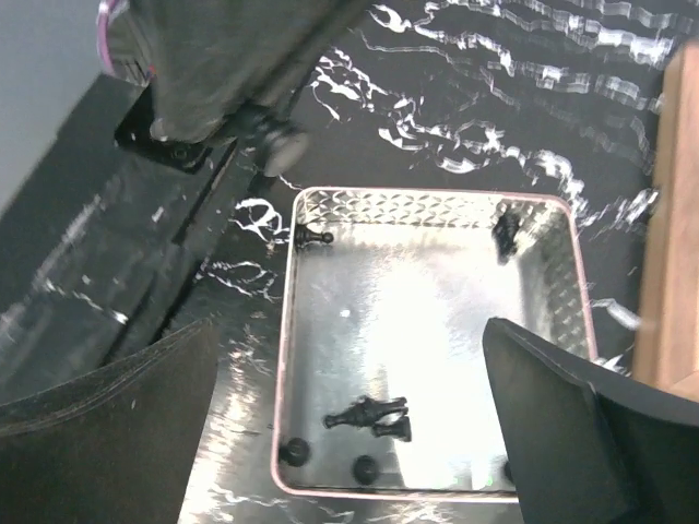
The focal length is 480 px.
Input: closer one? pixel [614, 341] / pixel [120, 110]
Output: Pixel [614, 341]
Input: Depth reading at pixel [628, 191]? [cm]
Output: 35.2cm
Input: Compute the depth of the board at [683, 218] in camera coordinates. [cm]
Output: 31.6cm
Input: In this picture, how far from the camera is pixel [292, 82]? [cm]
Output: 13.7cm
Input: How far back from the lens is pixel [409, 452]? [cm]
Output: 27.6cm
Input: the depth at pixel [658, 212]? [cm]
Output: 33.5cm
Input: Where along the depth axis is pixel [246, 51], counting from the camera? [cm]
Output: 12.0cm
